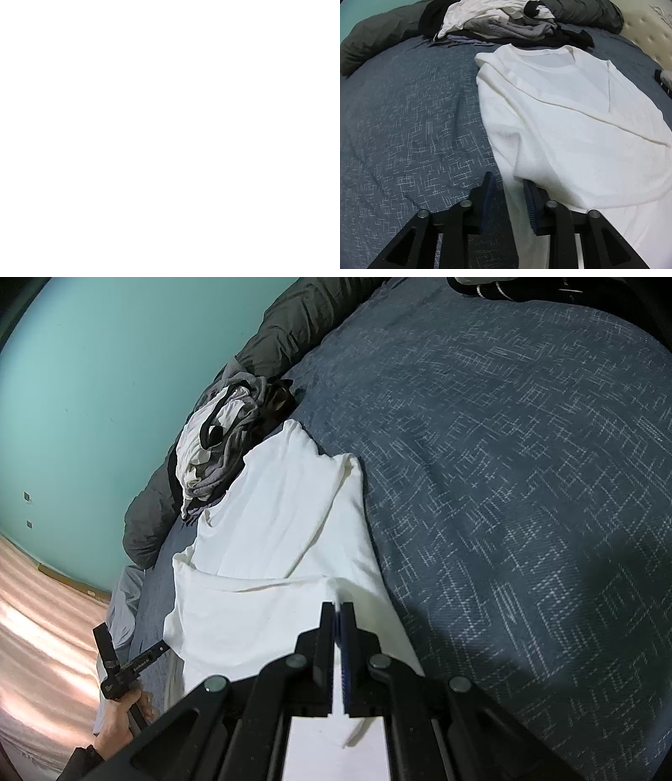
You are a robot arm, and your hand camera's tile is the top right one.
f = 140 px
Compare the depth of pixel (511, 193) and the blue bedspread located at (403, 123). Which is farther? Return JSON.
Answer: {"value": "blue bedspread located at (403, 123)"}
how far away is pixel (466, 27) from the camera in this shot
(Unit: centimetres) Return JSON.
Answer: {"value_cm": 31.5}
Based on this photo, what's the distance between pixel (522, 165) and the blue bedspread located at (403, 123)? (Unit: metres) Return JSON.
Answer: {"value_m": 0.177}
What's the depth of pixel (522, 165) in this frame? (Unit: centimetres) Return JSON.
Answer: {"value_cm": 12.5}
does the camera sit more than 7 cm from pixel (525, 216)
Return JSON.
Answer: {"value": true}
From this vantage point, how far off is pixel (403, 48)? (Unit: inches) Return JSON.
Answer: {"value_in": 14.0}
